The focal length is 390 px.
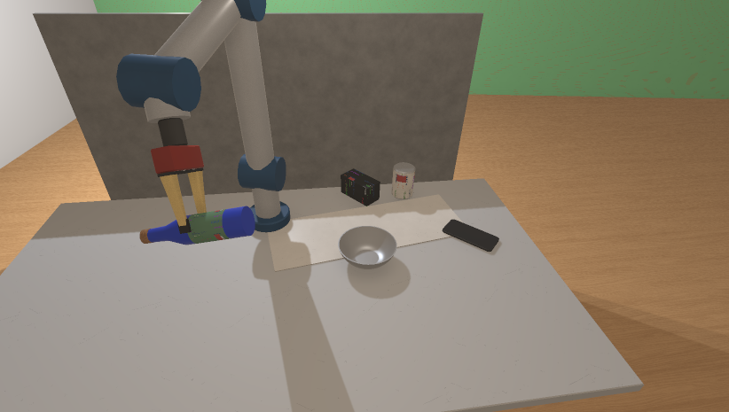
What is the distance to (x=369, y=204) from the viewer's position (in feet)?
4.28

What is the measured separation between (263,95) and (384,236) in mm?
500

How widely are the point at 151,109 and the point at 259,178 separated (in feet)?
1.28

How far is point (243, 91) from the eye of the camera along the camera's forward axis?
0.94m

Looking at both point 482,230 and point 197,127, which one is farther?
point 197,127

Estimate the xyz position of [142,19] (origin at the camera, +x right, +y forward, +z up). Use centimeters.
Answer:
(-72.6, 126.4, 61.2)

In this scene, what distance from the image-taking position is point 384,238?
3.656 feet

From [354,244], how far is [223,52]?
0.84 meters

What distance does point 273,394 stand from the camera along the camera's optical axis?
770 mm

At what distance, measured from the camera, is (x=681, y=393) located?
1.49 m

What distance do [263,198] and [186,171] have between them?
1.227ft

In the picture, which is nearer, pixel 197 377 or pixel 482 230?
pixel 197 377

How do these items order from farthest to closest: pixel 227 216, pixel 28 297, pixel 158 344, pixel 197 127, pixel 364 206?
pixel 197 127
pixel 364 206
pixel 28 297
pixel 158 344
pixel 227 216

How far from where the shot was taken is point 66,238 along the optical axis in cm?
113.1

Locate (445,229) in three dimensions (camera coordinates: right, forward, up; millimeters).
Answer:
(251, 1200, -71)

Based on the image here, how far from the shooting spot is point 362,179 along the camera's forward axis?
130.5 cm

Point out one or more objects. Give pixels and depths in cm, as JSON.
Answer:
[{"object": "phone", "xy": [471, 235], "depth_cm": 117.9}, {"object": "bowl", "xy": [367, 246], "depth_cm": 112.6}, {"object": "can", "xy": [403, 180], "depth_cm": 129.7}, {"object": "box", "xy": [360, 187], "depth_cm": 128.0}]

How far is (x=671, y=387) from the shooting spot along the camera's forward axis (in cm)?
150.5
